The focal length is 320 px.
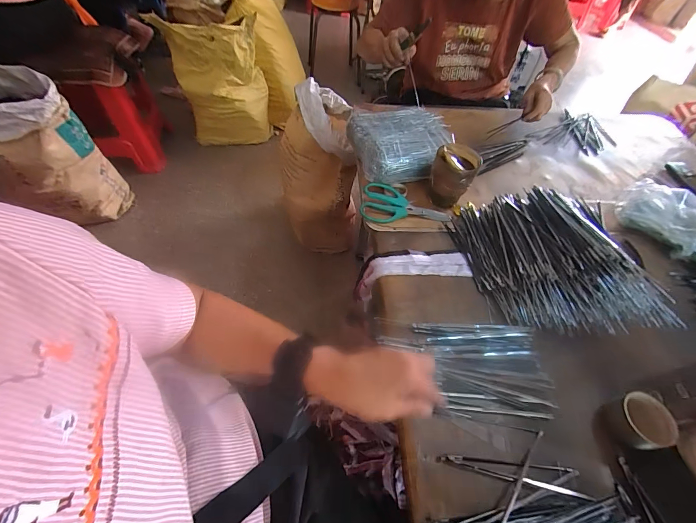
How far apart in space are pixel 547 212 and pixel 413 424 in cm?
43.1

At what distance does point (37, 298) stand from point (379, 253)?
0.486 m

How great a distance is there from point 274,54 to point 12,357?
181.3 cm

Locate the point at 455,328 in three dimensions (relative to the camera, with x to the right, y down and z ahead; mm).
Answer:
(171, 106, 501)

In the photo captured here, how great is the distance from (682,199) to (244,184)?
62.97 inches

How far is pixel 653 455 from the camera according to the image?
42.0 cm

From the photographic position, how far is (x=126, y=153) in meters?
1.447

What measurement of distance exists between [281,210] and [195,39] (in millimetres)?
738

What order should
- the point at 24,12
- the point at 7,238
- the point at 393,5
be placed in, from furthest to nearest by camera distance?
the point at 24,12 > the point at 393,5 > the point at 7,238

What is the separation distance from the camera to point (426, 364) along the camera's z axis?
13.43 inches

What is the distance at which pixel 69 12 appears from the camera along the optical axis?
1370 millimetres

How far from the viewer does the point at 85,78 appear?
1206 millimetres

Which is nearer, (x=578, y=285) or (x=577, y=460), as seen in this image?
(x=577, y=460)

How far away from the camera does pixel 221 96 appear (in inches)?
58.45

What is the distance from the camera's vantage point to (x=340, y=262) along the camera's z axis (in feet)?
4.429

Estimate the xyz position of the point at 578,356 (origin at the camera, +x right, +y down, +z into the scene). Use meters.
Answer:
(0.362, 0.149, 0.496)

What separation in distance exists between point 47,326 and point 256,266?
3.901 feet

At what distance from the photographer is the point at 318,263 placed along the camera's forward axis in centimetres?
136.0

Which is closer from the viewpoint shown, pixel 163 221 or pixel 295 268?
pixel 295 268

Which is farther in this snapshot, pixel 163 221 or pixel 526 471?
pixel 163 221

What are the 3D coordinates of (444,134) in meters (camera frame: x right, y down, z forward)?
(0.225, -0.297, 0.737)

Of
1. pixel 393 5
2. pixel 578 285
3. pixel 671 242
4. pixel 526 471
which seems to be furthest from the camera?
pixel 393 5

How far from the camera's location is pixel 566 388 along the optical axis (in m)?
0.460
